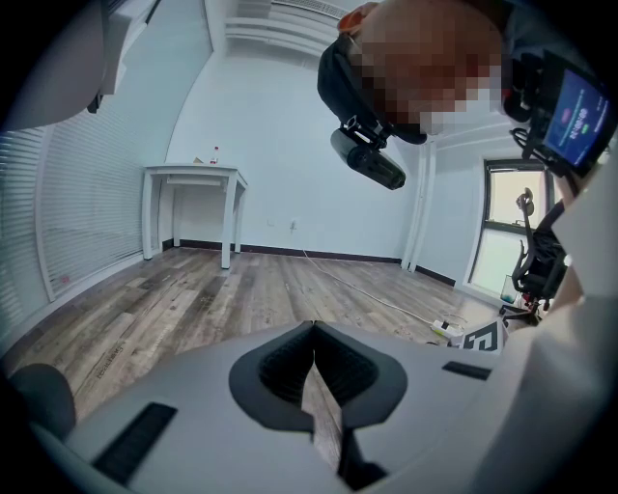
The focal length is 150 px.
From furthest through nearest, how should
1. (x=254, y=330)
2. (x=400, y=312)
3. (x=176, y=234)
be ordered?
(x=176, y=234), (x=400, y=312), (x=254, y=330)

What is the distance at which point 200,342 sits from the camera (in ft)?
1.229

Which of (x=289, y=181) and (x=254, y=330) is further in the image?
(x=289, y=181)

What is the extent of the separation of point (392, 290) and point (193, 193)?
220.2 centimetres

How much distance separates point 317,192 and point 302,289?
3.925 feet

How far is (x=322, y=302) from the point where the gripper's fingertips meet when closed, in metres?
0.755

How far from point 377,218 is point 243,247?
181.5 cm

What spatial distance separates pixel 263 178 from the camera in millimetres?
1467

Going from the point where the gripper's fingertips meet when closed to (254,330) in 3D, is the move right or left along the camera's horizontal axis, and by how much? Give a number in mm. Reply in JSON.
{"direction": "left", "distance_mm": 225}

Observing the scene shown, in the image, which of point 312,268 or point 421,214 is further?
point 421,214

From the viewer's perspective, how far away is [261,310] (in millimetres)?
643

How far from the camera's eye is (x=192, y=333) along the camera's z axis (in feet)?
1.303

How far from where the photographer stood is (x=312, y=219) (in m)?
1.733

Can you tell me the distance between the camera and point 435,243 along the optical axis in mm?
1689

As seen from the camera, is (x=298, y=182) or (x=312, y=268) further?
(x=298, y=182)

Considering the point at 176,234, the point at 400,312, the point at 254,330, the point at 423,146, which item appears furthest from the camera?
the point at 423,146

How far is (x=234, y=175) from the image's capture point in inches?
35.51

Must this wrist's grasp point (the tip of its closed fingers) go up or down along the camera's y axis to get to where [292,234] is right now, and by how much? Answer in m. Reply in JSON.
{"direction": "up", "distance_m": 0.198}

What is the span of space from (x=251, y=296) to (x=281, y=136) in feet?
5.444

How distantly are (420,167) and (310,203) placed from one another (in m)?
1.799

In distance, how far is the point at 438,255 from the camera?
1629 millimetres

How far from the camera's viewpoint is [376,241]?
2065mm

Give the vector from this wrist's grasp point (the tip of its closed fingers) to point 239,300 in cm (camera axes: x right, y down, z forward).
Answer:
(-36.8, 22.1, 57.2)

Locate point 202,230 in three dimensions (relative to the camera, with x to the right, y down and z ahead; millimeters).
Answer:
(-1208, -191, 1414)

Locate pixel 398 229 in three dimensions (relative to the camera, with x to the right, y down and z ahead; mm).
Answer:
(1427, -292, 2149)

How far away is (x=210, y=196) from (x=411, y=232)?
2678 mm

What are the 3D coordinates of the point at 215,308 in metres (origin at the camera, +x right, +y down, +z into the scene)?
(-0.433, 0.282, 0.574)
